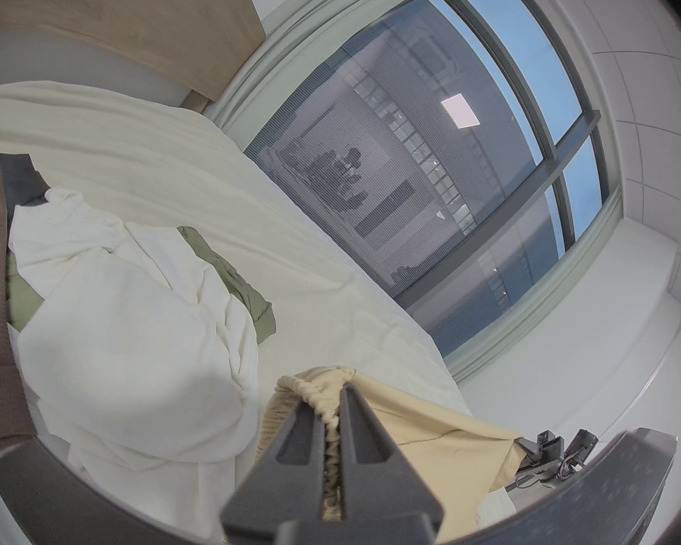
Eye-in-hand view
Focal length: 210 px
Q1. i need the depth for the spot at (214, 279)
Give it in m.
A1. 0.201 metres.

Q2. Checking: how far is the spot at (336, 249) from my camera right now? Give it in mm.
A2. 955 millimetres.

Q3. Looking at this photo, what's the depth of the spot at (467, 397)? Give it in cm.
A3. 160.7 centimetres.

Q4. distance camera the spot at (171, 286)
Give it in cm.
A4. 15.0 centimetres.

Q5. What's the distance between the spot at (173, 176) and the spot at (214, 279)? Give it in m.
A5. 0.265 metres.

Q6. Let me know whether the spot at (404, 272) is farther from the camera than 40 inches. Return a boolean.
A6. True

